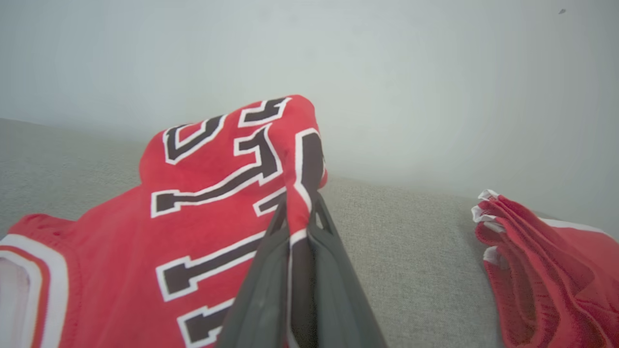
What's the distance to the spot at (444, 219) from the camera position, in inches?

9.9 inches

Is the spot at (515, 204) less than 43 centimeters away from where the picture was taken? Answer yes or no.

yes

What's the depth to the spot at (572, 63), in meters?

0.299 meters

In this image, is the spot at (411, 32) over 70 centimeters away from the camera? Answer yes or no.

no

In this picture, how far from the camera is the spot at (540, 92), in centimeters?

32.7 centimeters

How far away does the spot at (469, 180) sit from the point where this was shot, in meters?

0.423 meters

